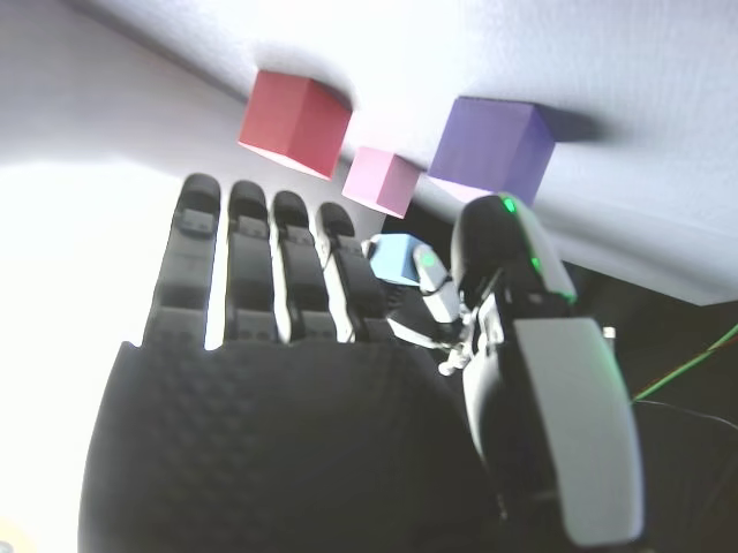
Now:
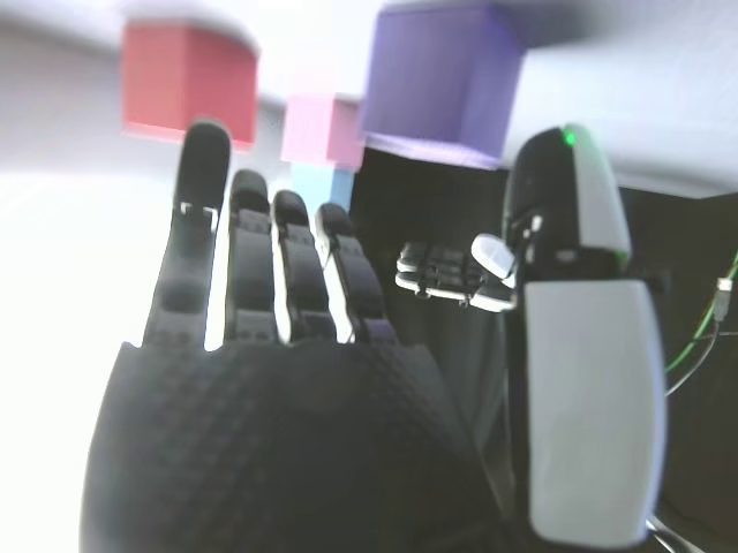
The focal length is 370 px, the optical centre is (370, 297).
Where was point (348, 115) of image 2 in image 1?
[404, 170]
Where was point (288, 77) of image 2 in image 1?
[365, 131]
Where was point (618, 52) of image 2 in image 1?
[622, 154]
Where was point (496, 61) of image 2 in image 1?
[533, 145]
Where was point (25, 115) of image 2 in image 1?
[144, 117]
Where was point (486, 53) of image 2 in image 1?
[527, 138]
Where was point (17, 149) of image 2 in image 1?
[130, 142]
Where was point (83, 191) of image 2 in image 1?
[168, 187]
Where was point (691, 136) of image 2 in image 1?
[685, 232]
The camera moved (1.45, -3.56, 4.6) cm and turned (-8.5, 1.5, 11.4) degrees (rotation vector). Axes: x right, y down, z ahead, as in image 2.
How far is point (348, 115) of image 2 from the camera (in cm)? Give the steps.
Match in image 1: (404, 170)
Lens distortion: small
Corrected for the turn = (404, 170) rotated by (8.5, -1.5, -11.4) degrees = (363, 102)
Shift in x = 363 − 348 = 15 px
Pixels from centre = 363 − 370 = -7 px
Depth = (focal length × move right − pixels from centre × move ahead) / shift = (370 × 1.45 − (-7) × 4.6) / 15 = (536.5 − (-32.2)) / 15 = 568.7 / 15 = 37.9 cm
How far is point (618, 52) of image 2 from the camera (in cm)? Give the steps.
Match in image 1: (622, 154)
Lens distortion: too large to triangulate
Estimated depth ≈ 14.0 cm
